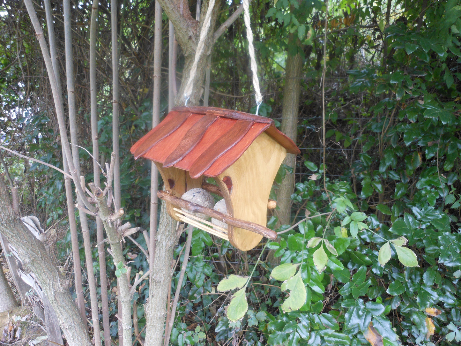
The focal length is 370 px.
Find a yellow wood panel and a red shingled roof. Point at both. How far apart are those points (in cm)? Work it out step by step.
Yellow wood panel: pixel (252, 187), depth ≈ 63.9 cm
Red shingled roof: pixel (205, 139), depth ≈ 61.1 cm
Difference in the image plane ≈ 11.3 cm
Depth difference = 63.9 - 61.1 = 2.8 cm
Total distance = sqrt(difference in the image plane^2 + depth difference^2) = sqrt(11.3^2 + 2.8^2) = 11.6 cm
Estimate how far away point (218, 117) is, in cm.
63.4
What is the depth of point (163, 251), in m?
0.854
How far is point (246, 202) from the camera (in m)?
0.632
